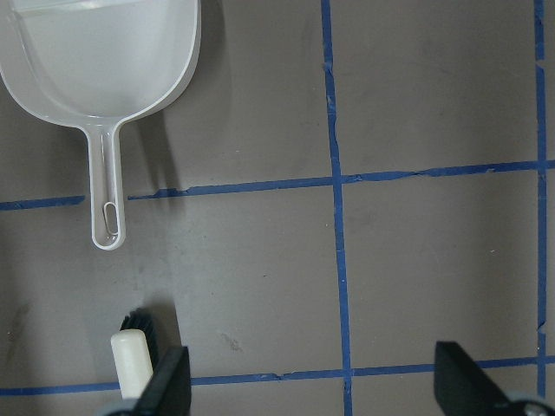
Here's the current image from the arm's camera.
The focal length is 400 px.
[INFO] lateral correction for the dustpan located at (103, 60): Left: 21.8 cm.
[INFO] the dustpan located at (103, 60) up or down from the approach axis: Up.
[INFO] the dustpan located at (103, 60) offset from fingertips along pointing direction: 32.4 cm.
